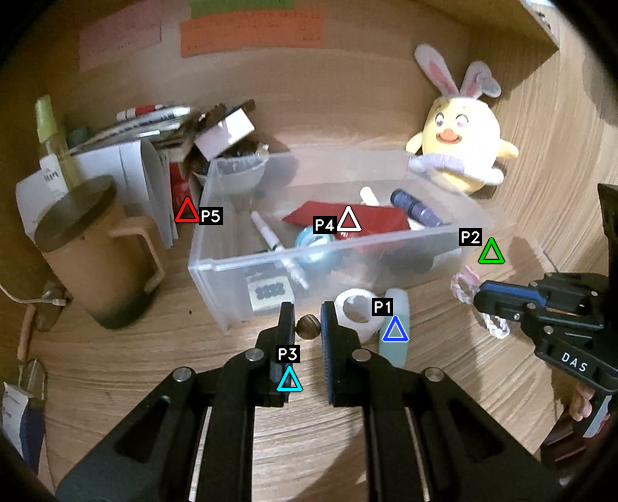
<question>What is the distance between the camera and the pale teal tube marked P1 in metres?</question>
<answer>Around 0.168 m.</answer>
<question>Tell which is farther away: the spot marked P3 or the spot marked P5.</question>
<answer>The spot marked P5.</answer>
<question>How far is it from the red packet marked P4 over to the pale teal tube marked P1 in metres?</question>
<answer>Around 0.114 m.</answer>
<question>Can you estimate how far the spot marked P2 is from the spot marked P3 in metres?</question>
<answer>Around 0.321 m.</answer>
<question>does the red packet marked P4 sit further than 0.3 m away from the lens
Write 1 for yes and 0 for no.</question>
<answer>0</answer>
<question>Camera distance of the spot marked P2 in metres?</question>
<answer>Around 0.259 m.</answer>
